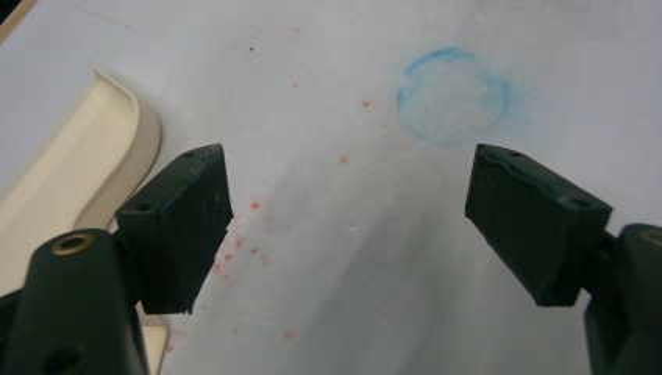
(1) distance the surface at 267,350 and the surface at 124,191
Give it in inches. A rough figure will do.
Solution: 4 in
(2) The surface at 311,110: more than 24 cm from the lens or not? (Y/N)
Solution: N
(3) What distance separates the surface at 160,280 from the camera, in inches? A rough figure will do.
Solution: 3 in
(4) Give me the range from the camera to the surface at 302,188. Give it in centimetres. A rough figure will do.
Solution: 15 cm
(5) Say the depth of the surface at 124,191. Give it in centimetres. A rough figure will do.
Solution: 18 cm
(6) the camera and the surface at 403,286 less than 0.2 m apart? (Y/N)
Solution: Y
